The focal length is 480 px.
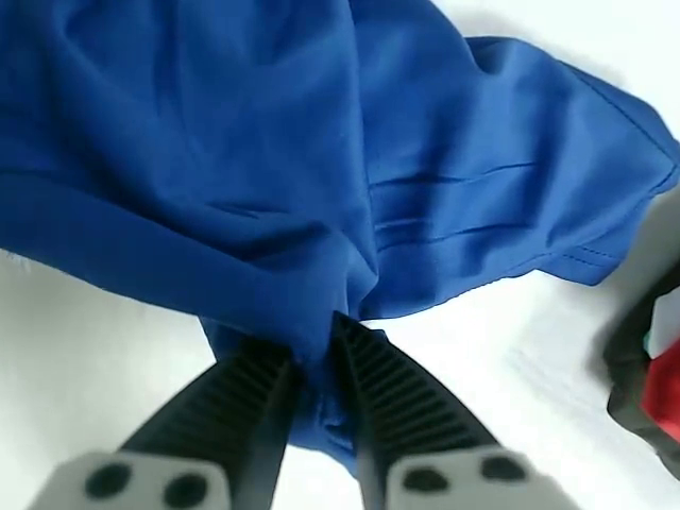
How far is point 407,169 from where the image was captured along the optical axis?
0.610 ft

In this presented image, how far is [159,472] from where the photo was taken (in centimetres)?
7.3

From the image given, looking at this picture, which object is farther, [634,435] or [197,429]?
[634,435]

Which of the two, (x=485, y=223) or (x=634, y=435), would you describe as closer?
(x=485, y=223)

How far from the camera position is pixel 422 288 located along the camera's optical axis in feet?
0.63

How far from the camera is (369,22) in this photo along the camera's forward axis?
0.17 metres

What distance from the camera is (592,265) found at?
207mm

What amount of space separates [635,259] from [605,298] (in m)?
0.02

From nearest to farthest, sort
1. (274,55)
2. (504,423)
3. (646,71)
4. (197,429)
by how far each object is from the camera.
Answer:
1. (197,429)
2. (274,55)
3. (646,71)
4. (504,423)

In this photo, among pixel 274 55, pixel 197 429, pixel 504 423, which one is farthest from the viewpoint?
pixel 504 423

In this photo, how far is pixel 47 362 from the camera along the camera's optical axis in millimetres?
224

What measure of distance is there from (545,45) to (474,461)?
178 millimetres

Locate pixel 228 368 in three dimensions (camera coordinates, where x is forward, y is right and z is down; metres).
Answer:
(0.109, -0.028, 0.025)

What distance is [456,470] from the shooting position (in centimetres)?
7.5

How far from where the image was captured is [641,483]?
252 mm

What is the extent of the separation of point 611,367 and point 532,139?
4.55 inches

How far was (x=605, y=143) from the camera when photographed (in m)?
0.19

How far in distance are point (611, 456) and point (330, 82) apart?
0.755ft

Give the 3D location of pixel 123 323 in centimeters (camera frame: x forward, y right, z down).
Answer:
(22.1, -10.4, 3.1)

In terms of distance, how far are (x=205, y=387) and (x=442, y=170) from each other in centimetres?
12.1

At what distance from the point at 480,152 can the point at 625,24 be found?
3.28 inches

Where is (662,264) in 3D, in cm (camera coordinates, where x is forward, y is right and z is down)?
(22.1, 14.3, 0.4)

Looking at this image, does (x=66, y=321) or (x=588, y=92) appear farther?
(x=66, y=321)
